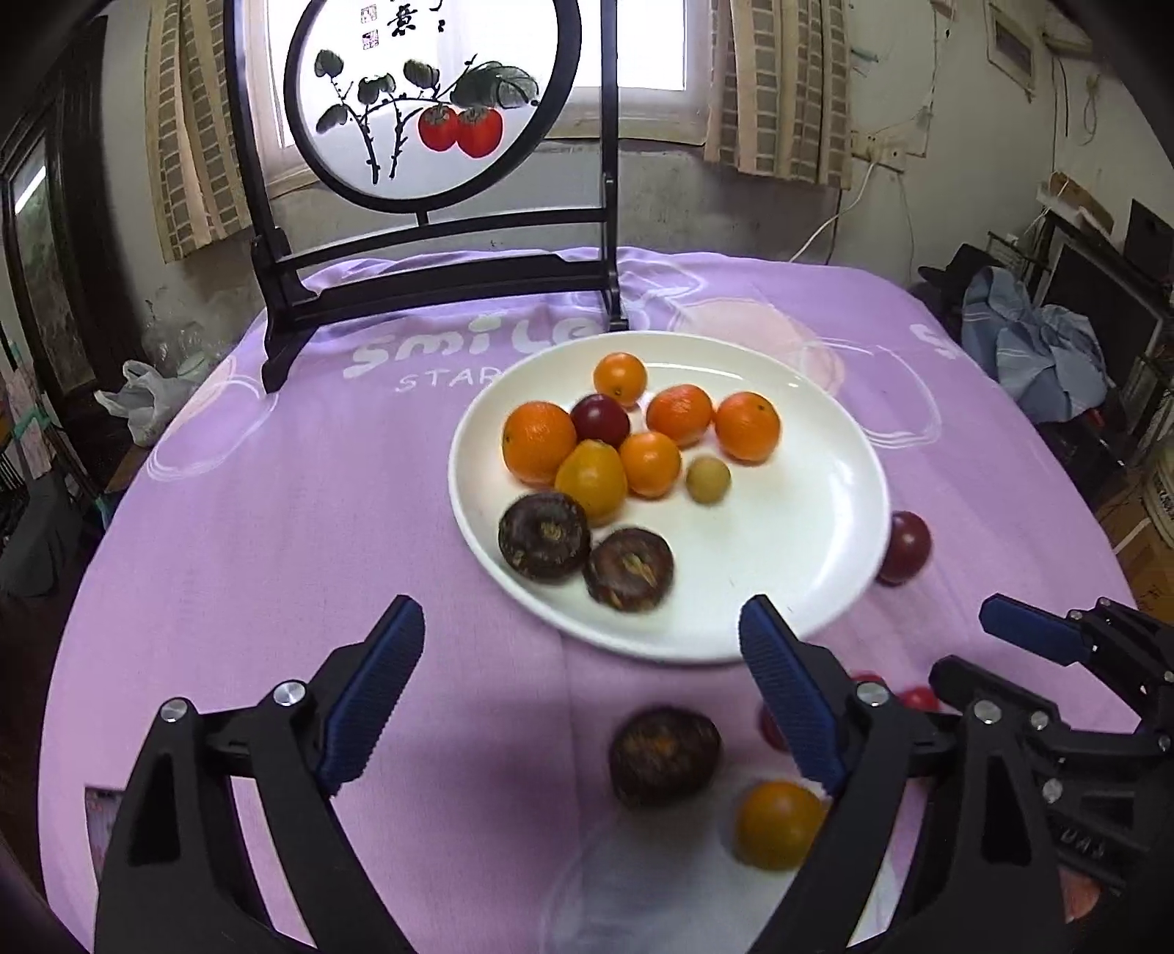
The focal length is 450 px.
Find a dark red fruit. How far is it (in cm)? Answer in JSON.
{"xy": [905, 547], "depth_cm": 19.7}
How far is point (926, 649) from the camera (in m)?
0.18
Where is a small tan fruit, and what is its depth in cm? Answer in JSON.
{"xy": [709, 479], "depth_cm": 24.0}
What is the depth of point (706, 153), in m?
0.71
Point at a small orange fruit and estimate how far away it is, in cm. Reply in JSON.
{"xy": [780, 824], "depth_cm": 11.6}
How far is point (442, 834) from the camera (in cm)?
14.0
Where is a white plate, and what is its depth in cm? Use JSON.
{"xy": [822, 558], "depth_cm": 21.9}
